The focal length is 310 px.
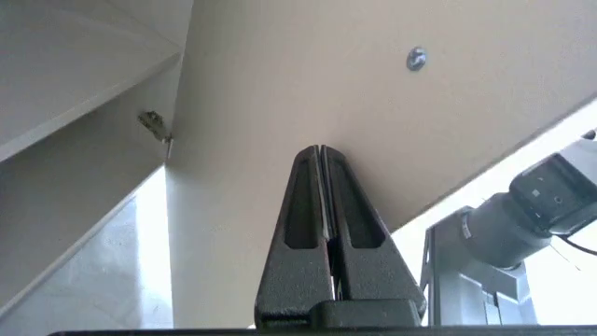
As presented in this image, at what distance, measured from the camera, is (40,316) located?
50.0 centimetres

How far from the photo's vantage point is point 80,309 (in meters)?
0.532

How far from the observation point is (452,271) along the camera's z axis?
364 mm

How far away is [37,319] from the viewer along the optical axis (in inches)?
19.55

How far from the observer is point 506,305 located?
1.157ft

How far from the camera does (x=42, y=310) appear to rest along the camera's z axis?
0.505 m

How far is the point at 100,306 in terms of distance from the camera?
549 mm
